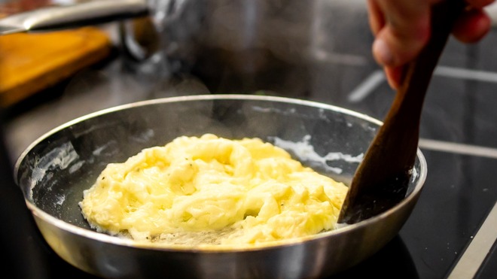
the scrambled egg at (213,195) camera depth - 0.57 metres
